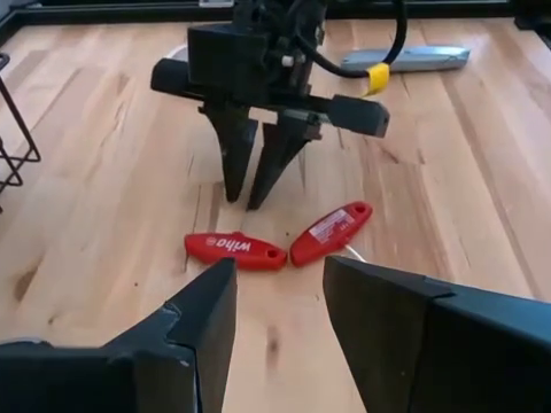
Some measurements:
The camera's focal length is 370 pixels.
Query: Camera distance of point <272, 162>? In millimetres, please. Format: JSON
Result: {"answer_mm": 288}
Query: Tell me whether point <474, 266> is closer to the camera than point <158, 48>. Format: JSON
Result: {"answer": true}
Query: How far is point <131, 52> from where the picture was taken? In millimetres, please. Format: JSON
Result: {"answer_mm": 487}
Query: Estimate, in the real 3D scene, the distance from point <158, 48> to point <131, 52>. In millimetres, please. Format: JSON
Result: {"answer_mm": 37}
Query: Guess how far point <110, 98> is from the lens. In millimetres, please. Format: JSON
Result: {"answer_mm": 418}
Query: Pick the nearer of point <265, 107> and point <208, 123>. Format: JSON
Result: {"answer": "point <265, 107>"}
